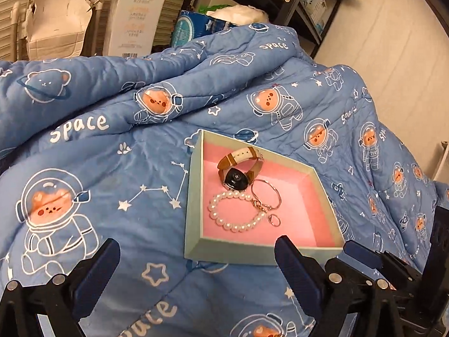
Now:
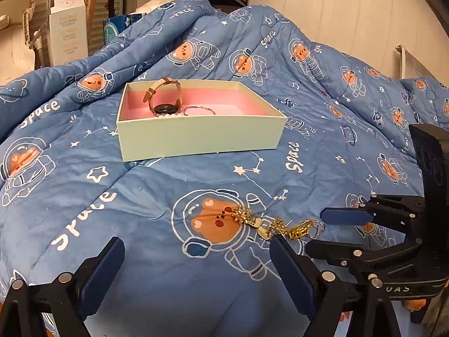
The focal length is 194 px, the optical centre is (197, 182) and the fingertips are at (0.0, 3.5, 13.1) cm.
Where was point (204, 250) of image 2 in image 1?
out of view
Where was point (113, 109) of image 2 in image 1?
[174, 152]
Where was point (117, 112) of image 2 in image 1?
[179, 161]
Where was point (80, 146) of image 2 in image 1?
[133, 216]
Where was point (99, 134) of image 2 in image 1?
[156, 199]
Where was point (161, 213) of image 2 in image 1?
out of view
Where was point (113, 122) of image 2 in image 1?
[174, 179]
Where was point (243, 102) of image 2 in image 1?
[308, 188]
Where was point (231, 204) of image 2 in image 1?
[274, 332]
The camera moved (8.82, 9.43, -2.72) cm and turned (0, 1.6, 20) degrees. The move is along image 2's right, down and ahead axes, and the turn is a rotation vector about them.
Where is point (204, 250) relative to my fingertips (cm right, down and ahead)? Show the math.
Same point in image 1: out of view, so can't triangulate
Depth ≈ 13.4 cm
Right of the camera = (x − centre x) × depth ÷ focal length = (204 − 197) × 13.4 ÷ 194 = 0.5 cm
Down from the camera = (y − centre y) × depth ÷ focal length = (250 − 182) × 13.4 ÷ 194 = 4.7 cm
From the fingertips = (right, down, depth) − fingertips = (0.5, 4.7, 13.4) − (0.0, 3.5, 13.1) = (0.5, 1.2, 0.3) cm
Is that point where the fingertips would close? maybe
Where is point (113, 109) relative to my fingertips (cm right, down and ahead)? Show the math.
Same point in image 1: (174, 152)
Lens distortion: too large to triangulate
Depth ≈ 28.2 cm
Right of the camera ≈ -13.9 cm
Down from the camera ≈ -12.1 cm
From the fingertips = (right, down, depth) − fingertips = (-13.9, -12.1, 28.2) − (0.0, 3.5, 13.1) = (-13.9, -15.6, 15.1) cm
Is that point where the fingertips would close? no
